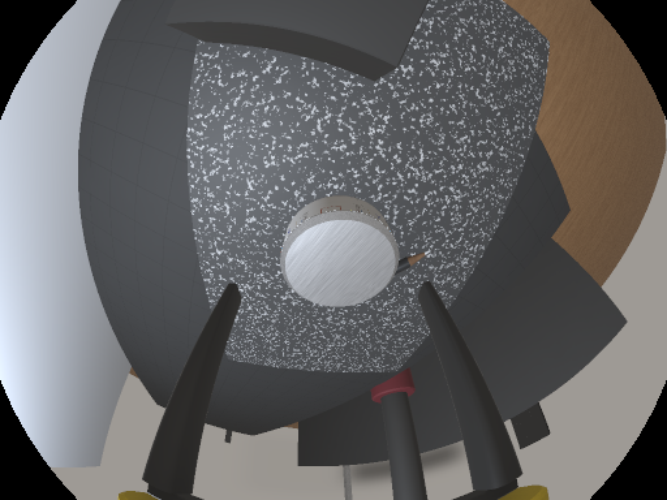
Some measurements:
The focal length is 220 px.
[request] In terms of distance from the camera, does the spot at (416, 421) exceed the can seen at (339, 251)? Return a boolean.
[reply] true
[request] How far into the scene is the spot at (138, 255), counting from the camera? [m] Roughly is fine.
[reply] 0.18
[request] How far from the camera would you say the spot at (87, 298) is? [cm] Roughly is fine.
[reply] 35
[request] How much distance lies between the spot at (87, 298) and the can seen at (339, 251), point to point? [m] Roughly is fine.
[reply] 0.77
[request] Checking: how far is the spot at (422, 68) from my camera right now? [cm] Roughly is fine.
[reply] 11
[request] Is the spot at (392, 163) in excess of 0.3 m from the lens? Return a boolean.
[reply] false
